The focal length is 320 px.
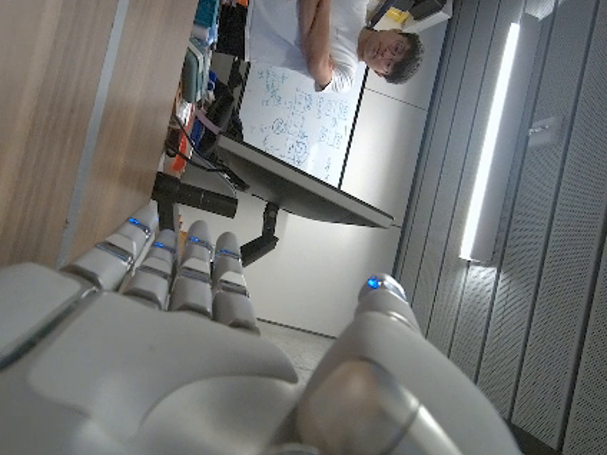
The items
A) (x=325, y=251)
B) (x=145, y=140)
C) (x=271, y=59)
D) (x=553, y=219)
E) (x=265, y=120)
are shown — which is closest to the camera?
(x=145, y=140)

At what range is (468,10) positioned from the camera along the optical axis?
2.530m

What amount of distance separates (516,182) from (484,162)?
0.173 meters

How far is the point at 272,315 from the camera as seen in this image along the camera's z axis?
2348mm

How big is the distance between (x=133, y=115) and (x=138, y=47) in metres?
0.058

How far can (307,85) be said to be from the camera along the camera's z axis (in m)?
2.268

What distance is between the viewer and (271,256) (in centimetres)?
234.2

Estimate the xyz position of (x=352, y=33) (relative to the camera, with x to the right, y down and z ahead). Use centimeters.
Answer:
(19.8, -76.5, 142.2)

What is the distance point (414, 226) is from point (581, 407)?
4.301 ft

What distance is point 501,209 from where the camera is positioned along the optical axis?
183.7cm

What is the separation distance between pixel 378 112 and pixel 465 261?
47.45 inches

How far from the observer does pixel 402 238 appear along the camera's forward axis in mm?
2547

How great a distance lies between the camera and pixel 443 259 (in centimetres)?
213.1

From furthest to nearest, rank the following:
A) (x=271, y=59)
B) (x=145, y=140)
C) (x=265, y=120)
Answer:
(x=265, y=120)
(x=271, y=59)
(x=145, y=140)

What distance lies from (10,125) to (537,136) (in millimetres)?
2082

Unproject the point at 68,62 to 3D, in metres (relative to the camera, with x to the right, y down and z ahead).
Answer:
(-0.138, -0.090, 0.169)

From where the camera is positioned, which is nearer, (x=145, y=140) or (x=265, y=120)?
(x=145, y=140)

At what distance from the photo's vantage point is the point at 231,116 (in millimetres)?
1656

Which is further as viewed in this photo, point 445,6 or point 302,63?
point 445,6

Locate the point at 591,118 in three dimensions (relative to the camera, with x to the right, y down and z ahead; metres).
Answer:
(1.210, -0.430, 1.576)

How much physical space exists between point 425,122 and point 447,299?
131.1 cm

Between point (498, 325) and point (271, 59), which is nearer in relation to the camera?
point (271, 59)

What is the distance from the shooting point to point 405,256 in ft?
8.085
